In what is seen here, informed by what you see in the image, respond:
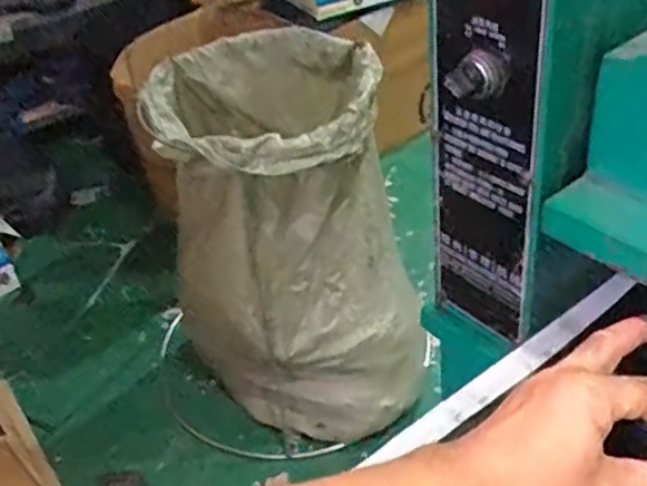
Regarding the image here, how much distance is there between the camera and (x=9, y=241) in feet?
7.657

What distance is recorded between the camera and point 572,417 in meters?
0.376

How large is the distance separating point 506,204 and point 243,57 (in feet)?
4.610

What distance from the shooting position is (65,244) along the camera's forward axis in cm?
247.3

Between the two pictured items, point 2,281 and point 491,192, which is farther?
point 2,281

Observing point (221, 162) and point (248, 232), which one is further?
point (248, 232)

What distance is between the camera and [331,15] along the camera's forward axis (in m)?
2.448

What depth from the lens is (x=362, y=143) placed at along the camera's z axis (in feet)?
5.241

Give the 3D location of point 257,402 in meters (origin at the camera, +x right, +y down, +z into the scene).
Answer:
(-0.152, 0.370, 1.712)

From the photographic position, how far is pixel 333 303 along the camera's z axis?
1.680 metres

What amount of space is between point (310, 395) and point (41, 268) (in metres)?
1.202

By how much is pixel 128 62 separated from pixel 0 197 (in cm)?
59.1

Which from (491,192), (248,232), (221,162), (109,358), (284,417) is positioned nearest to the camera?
(491,192)

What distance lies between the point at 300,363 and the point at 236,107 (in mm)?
747

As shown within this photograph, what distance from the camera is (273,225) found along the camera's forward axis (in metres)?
1.537

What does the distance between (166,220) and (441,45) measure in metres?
2.087

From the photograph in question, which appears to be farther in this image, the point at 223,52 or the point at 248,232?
the point at 223,52

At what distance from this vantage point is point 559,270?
0.666m

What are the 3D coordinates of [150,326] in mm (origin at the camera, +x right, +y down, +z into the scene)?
(-463, 222, 1981)

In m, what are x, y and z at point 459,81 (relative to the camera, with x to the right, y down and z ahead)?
(0.088, -0.104, 0.477)

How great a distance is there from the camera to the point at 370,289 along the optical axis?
5.622 ft

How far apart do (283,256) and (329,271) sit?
164 mm

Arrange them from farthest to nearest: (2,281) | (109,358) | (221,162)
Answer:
(2,281) > (109,358) > (221,162)
